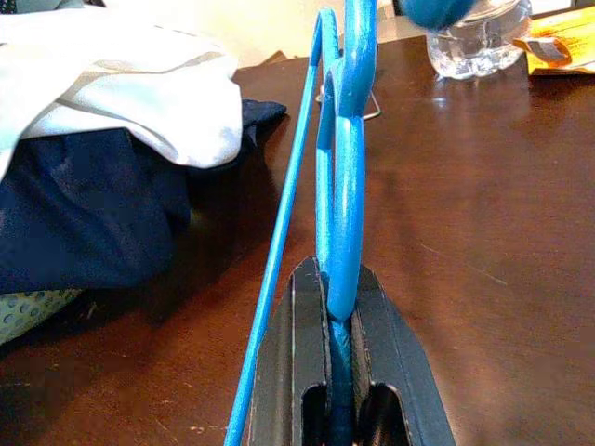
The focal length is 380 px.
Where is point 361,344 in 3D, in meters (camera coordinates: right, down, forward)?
(0.012, 0.024, 0.073)

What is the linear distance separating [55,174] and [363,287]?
176 mm

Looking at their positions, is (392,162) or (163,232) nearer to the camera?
(163,232)

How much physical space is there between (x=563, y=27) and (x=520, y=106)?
0.135 m

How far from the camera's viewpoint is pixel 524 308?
0.179 m

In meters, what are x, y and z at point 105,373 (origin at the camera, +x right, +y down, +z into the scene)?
(-0.118, 0.093, 0.225)

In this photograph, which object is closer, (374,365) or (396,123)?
(374,365)

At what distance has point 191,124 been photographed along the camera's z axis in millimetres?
202

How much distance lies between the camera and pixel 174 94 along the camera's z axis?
20.2 centimetres

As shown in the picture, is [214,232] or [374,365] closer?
[374,365]

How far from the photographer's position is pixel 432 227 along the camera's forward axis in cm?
23.3

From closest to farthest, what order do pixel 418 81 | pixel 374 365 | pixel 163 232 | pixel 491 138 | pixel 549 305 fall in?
pixel 374 365 → pixel 549 305 → pixel 163 232 → pixel 491 138 → pixel 418 81

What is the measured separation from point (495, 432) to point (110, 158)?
0.697 feet

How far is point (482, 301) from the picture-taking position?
0.616 ft

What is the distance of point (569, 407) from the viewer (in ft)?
0.480

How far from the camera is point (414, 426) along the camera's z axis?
0.194 ft

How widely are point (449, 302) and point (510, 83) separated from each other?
23.9cm

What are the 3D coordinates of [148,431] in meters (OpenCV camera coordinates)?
(-0.078, 0.108, 0.190)

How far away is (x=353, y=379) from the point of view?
0.245 feet

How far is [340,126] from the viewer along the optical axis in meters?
0.079

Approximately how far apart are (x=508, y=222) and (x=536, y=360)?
0.279 feet

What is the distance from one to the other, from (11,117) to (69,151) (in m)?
0.026

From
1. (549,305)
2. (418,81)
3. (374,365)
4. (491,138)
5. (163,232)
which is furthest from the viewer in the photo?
(418,81)
